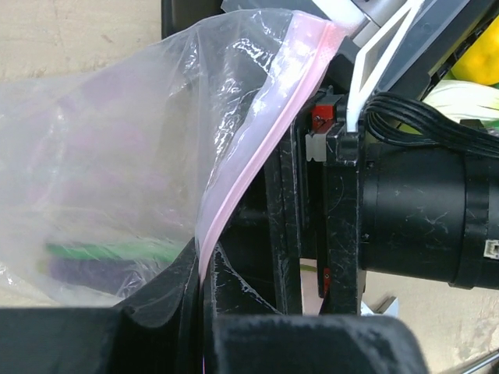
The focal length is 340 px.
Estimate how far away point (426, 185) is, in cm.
12.2
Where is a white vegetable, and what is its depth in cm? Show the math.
Pixel: (465, 100)
Edge pixels: (486, 86), (486, 121)
Span in the image = 121 − 86 = 35 px
Real span ≈ 4.0 cm
Distance = focal length × real span / span in the image = 340 × 4.0 / 35 = 38.9 cm
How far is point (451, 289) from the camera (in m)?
0.392
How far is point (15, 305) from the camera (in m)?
0.354
